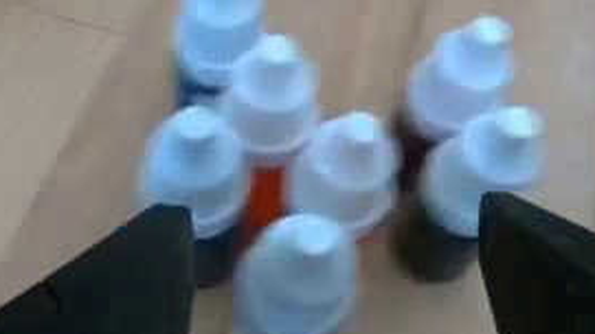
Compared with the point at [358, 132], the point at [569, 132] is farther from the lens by 63 millimetres.
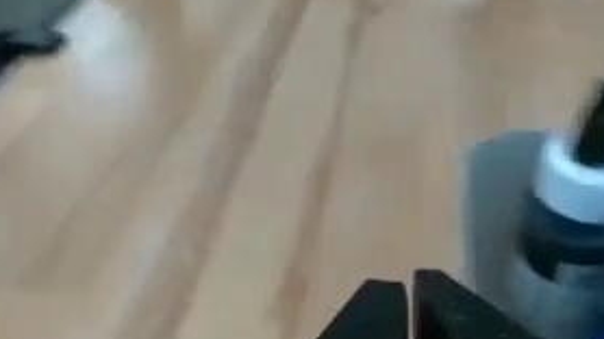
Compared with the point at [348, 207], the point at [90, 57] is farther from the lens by 149 millimetres.
